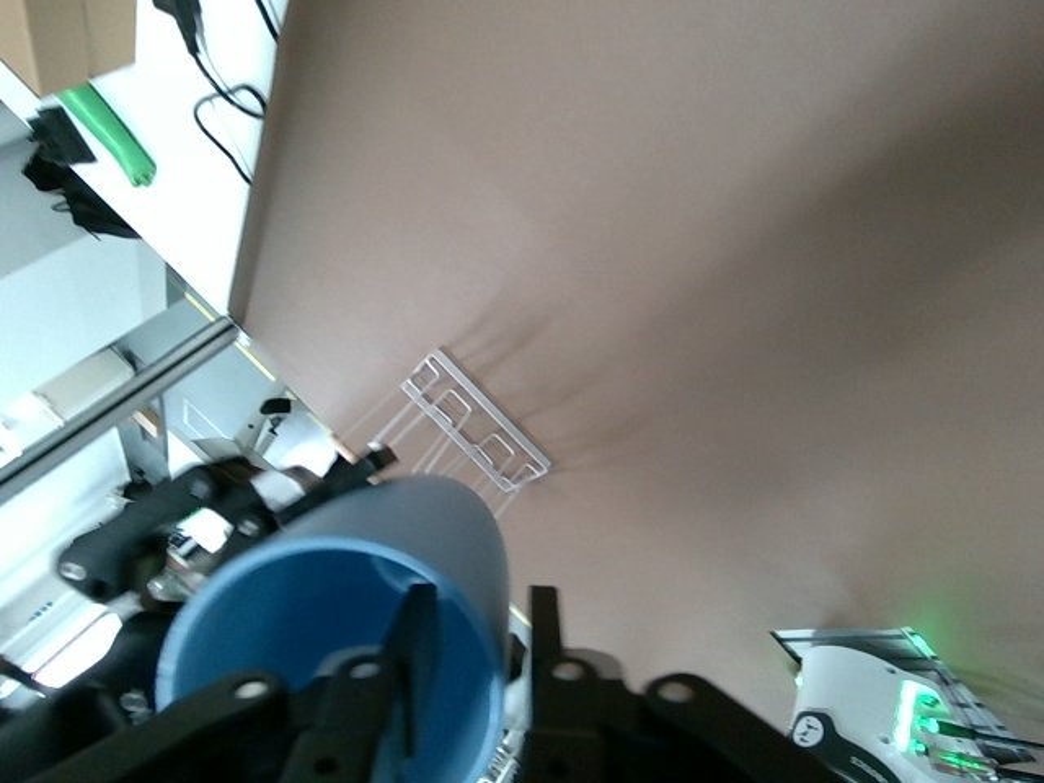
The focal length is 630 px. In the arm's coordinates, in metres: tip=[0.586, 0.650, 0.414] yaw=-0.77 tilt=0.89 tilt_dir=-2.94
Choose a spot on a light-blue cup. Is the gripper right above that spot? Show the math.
Light-blue cup: at (314, 596)
Going straight down, the gripper lands at: (488, 619)
Gap right in the picture ≈ -0.067 m
Gap up in the picture ≈ -0.043 m, after correcting for the viewing angle (in raw pixels, the point is above the landing spot)
Picture right, in the arm's axes = (cos(yaw), sin(yaw)) = (cos(-0.77), sin(-0.77)) = (0.718, -0.696)
Picture up, in the arm's axes = (-sin(yaw), cos(yaw)) = (0.696, 0.718)
Move = gap right × picture right + gap up × picture up = -0.067 × (0.718, -0.696) + (-0.043) × (0.696, 0.718) = (-0.078, 0.016) m
Target = tip + move = (0.586, 0.650) + (-0.078, 0.016) = (0.508, 0.666) m
Length of the move = √((-0.078)² + 0.016²) = 0.080 m
Lined up (within 0.02 m)? 0.080 ≥ 0.02, so no
